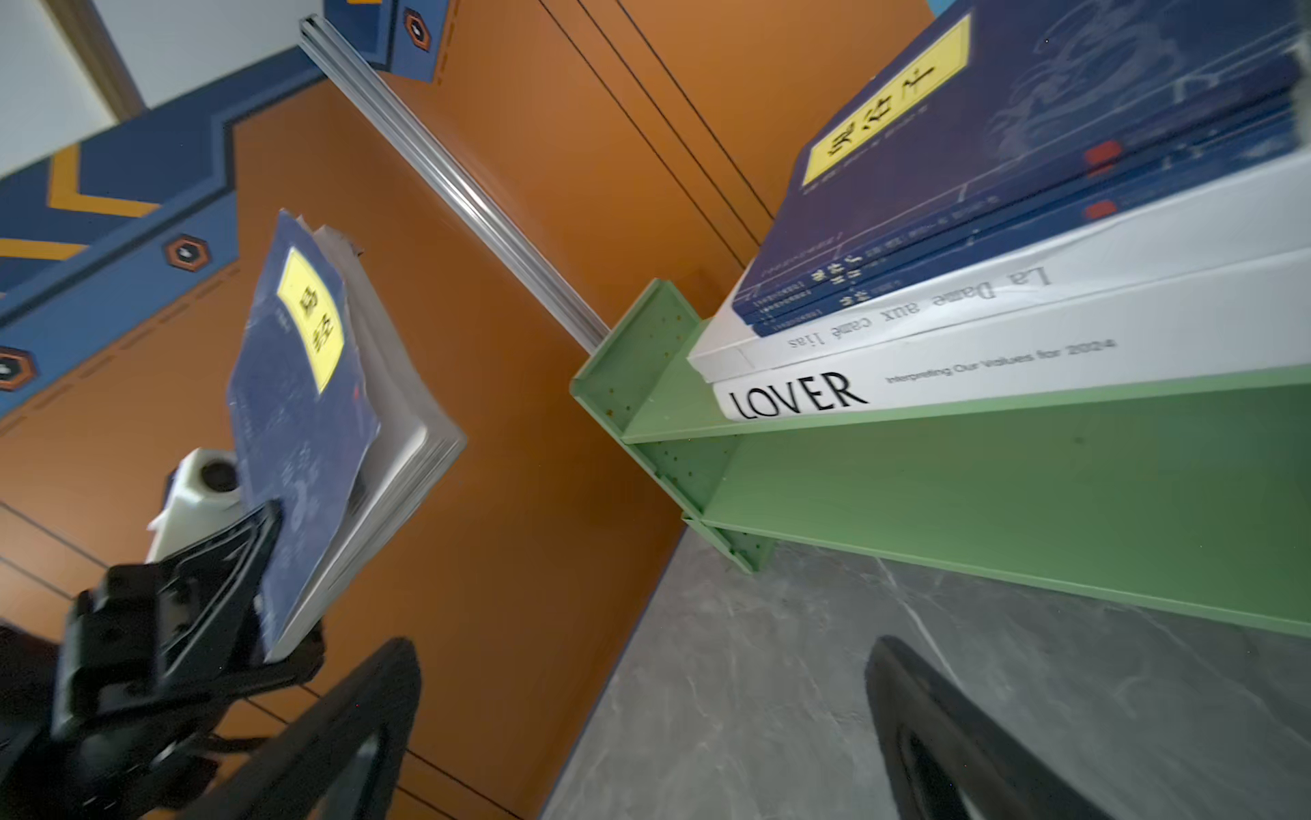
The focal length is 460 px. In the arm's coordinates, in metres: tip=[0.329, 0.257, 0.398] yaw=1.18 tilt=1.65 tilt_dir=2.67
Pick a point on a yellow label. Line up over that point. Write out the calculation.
Yellow label: pixel (944, 58)
Going straight down, the gripper lands: below the picture
Error right in the picture ≈ 0.197 m
Error up in the picture ≈ 0.167 m
Picture right, in the arm's axes = (cos(yaw), sin(yaw)) = (cos(1.18), sin(1.18)) = (0.381, 0.925)
Picture up, in the arm's axes = (-sin(yaw), cos(yaw)) = (-0.925, 0.381)
Move = error right × picture right + error up × picture up = 0.197 × (0.381, 0.925) + 0.167 × (-0.925, 0.381) = (-0.079, 0.246) m
Target = tip + move = (0.329, 0.257) + (-0.079, 0.246) = (0.250, 0.503) m
Length of the move = √((-0.079)² + 0.246²) = 0.258 m
Lined up already (within 0.02 m)? 0.258 ≥ 0.02, so no
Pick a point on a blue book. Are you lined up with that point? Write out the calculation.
Blue book: pixel (1026, 95)
Going straight down, the gripper lands: below the picture
Error right in the picture ≈ 0.177 m
Error up in the picture ≈ 0.106 m
Picture right, in the arm's axes = (cos(yaw), sin(yaw)) = (cos(1.18), sin(1.18)) = (0.381, 0.925)
Picture up, in the arm's axes = (-sin(yaw), cos(yaw)) = (-0.925, 0.381)
Move = error right × picture right + error up × picture up = 0.177 × (0.381, 0.925) + 0.106 × (-0.925, 0.381) = (-0.031, 0.204) m
Target = tip + move = (0.329, 0.257) + (-0.031, 0.204) = (0.298, 0.461) m
Length of the move = √((-0.031)² + 0.204²) = 0.206 m
Lined up (within 0.02 m)? 0.206 ≥ 0.02, so no
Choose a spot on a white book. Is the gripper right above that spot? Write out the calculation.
White book: pixel (1158, 343)
Going straight down, the gripper lands: below the picture
Error right in the picture ≈ 0.159 m
Error up in the picture ≈ 0.079 m
Picture right, in the arm's axes = (cos(yaw), sin(yaw)) = (cos(1.18), sin(1.18)) = (0.381, 0.925)
Picture up, in the arm's axes = (-sin(yaw), cos(yaw)) = (-0.925, 0.381)
Move = error right × picture right + error up × picture up = 0.159 × (0.381, 0.925) + 0.079 × (-0.925, 0.381) = (-0.012, 0.177) m
Target = tip + move = (0.329, 0.257) + (-0.012, 0.177) = (0.317, 0.434) m
Length of the move = √((-0.012)² + 0.177²) = 0.177 m
Lined up (within 0.02 m)? 0.177 ≥ 0.02, so no
